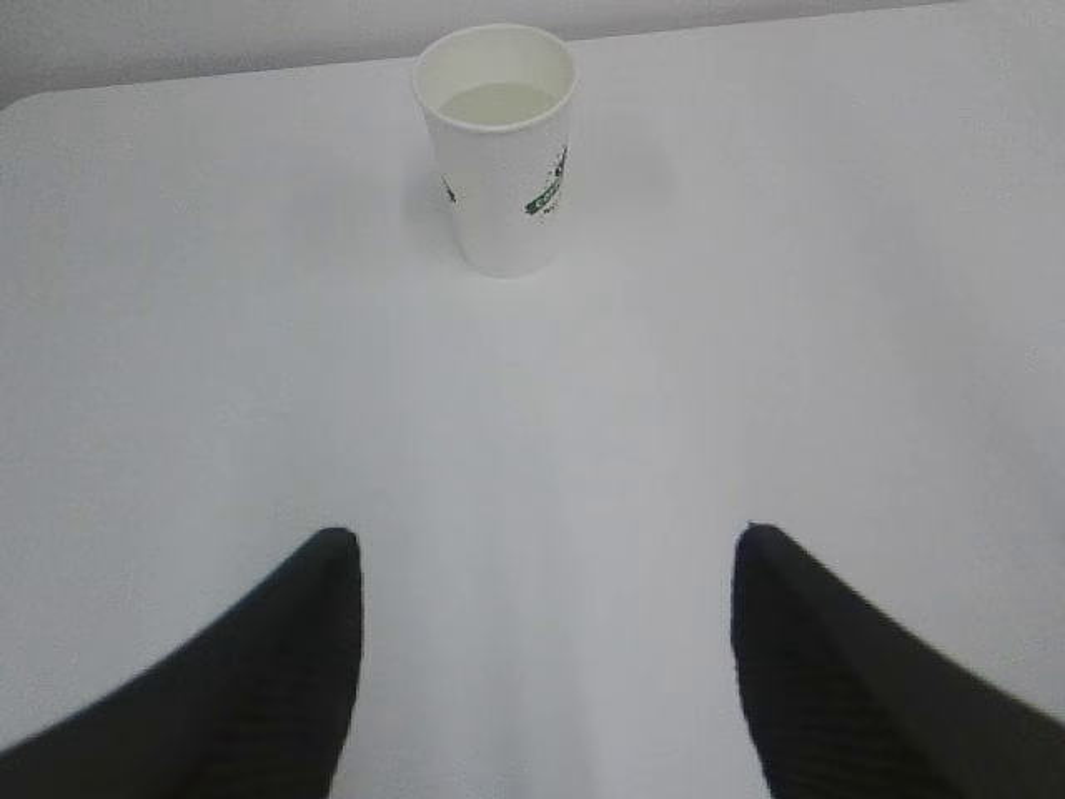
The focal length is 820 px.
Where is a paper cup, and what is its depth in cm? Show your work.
Position in the image: (496, 147)
Endpoints: (434, 168), (572, 129)
Apparent size = sqrt((572 - 434)^2 + (168 - 129)^2) = 143 px
True size ≈ 7.5 cm
Distance from the camera = focal length * true size / apparent size = 820 * 7.5 / 143 = 43.0 cm
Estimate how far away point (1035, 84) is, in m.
0.569
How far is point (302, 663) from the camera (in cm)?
9.3
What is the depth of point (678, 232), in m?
0.496
